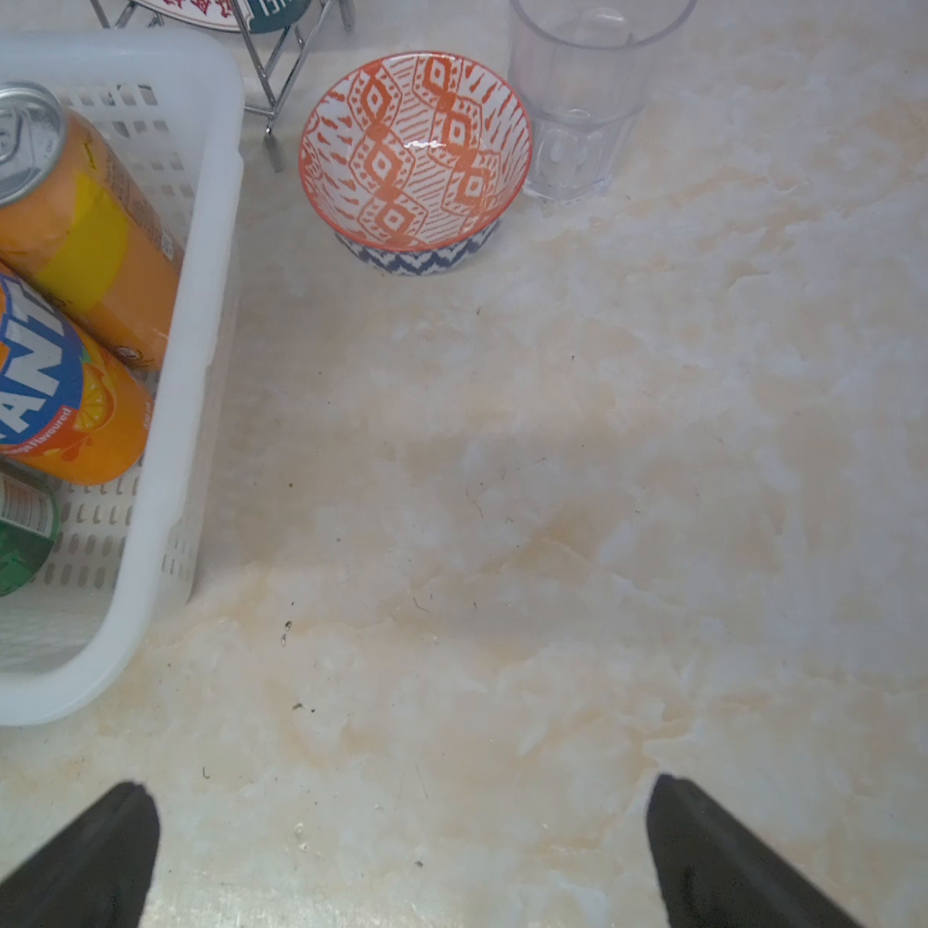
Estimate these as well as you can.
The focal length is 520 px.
* **Up or down in image to aim the gripper at the red-patterned bowl at (416, 160):** Up.
* **the white basket at (188, 450) side relative to gripper (left/right):** Left.
* **camera-to-red-patterned bowl at (416, 160) distance:** 30 cm.
* **the white basket at (188, 450) forward separation from fingertips along the tool axis:** 10 cm.
